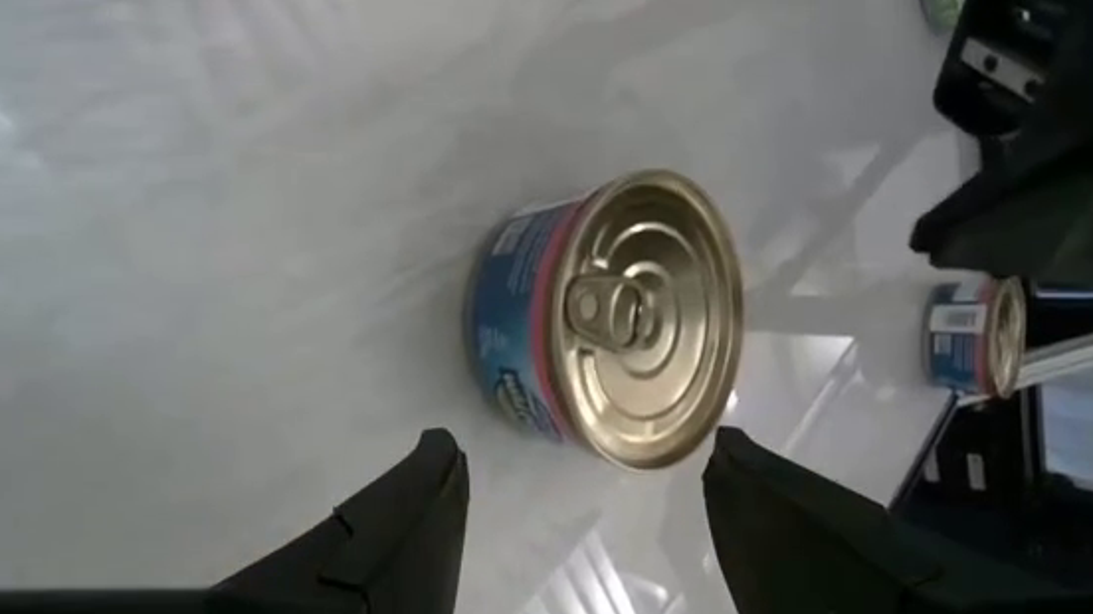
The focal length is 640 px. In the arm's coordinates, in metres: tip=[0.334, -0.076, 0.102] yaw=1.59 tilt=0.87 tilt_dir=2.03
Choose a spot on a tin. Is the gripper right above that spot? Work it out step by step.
Tin: at (604, 294)
Spot straight below the gripper: (335, 425)
Gap right in the picture ≈ 0.052 m
Gap up in the picture ≈ 0.033 m
Picture right, in the arm's axes = (cos(yaw), sin(yaw)) = (cos(1.59), sin(1.59)) = (-0.019, 1.000)
Picture up, in the arm's axes = (-sin(yaw), cos(yaw)) = (-1.000, -0.019)
Move = gap right × picture right + gap up × picture up = 0.052 × (-0.019, 1.000) + 0.033 × (-1.000, -0.019) = (-0.034, 0.051) m
Target = tip + move = (0.334, -0.076) + (-0.034, 0.051) = (0.300, -0.025) m
Distance to move = √((-0.034)² + 0.051²) = 0.061 m
Lined up (within 0.02 m)? 0.061 ≥ 0.02, so no
